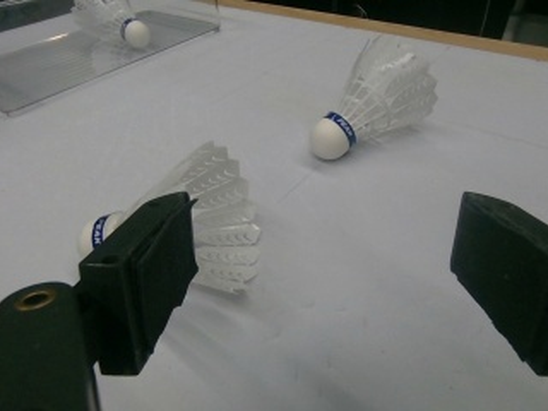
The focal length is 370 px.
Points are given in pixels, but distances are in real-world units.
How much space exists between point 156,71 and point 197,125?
122 mm

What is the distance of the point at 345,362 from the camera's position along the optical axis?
5.46 inches

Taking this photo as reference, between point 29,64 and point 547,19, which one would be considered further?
point 547,19

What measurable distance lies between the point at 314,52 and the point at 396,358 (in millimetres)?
315

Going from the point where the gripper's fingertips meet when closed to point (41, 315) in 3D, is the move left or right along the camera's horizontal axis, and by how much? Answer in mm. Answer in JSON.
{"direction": "left", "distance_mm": 52}

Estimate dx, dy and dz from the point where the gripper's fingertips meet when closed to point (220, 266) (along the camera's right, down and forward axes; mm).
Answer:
(-38, 20, 49)

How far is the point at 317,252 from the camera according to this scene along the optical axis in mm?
179

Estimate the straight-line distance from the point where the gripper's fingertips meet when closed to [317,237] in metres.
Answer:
0.076

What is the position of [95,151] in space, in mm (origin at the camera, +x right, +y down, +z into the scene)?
(-123, -37, 263)

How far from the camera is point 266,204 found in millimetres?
208

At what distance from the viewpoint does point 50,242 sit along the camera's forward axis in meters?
0.201

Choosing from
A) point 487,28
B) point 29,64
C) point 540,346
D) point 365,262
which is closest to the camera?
point 540,346

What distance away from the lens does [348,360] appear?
0.139 meters

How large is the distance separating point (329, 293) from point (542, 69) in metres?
0.296

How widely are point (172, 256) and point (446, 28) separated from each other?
1757mm

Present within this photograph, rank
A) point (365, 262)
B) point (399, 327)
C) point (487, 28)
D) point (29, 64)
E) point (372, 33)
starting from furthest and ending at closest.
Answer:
1. point (487, 28)
2. point (372, 33)
3. point (29, 64)
4. point (365, 262)
5. point (399, 327)

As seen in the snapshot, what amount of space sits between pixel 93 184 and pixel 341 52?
261 mm

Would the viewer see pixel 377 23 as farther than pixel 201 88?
Yes

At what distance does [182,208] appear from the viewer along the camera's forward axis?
0.297ft

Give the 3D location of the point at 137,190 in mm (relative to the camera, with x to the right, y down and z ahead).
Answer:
(-81, -9, 227)

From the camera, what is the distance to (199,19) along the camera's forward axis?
42.6 cm

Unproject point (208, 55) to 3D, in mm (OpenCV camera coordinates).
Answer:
(-67, -154, 385)

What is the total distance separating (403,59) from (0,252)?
0.804 feet

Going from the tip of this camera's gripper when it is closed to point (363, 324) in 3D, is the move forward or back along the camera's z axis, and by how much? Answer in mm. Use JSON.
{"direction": "forward", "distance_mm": 37}

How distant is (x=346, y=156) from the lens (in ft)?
0.772

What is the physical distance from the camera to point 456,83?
0.299 meters

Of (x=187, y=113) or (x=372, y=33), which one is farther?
(x=372, y=33)
